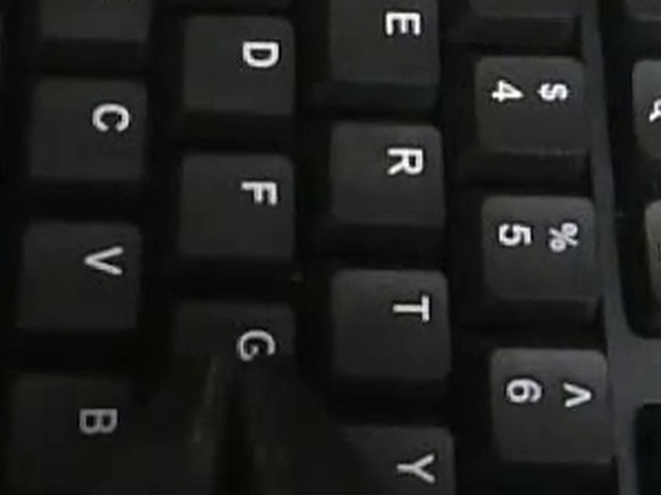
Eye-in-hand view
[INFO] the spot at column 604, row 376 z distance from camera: 13.7 cm
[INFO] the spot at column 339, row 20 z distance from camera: 14.3 cm
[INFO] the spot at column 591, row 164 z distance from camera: 14.5 cm
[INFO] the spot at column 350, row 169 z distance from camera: 13.9 cm
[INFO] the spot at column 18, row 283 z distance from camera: 13.0 cm
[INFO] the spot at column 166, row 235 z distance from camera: 13.5 cm
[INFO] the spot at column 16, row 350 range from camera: 13.0 cm
